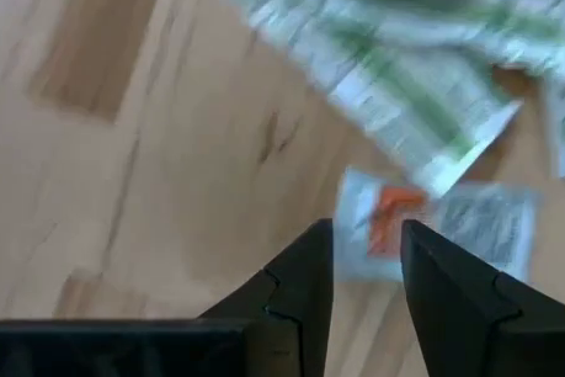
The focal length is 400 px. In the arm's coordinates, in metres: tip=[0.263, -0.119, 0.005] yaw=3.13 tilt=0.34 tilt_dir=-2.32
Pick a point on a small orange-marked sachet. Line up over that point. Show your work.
Small orange-marked sachet: at (392, 221)
Where the gripper would land: (360, 236)
Gap right in the image ≈ 0.010 m
Gap up in the image ≈ 0.004 m
Image right, in the arm's axes = (cos(yaw), sin(yaw)) = (cos(3.13), sin(3.13)) = (-1.000, 0.012)
Image up, in the arm's axes = (-sin(yaw), cos(yaw)) = (-0.012, -1.000)
Move = gap right * image right + gap up * image up = 0.010 * (-1.000, 0.012) + 0.004 * (-0.012, -1.000) = (-0.010, -0.004) m
Goal = tip + move = (0.263, -0.119) + (-0.010, -0.004) = (0.253, -0.123) m
Distance to move = sqrt((-0.010)^2 + (-0.004)^2) = 0.011 m
Lined up already (within 0.02 m)? 0.011 < 0.02, so yes
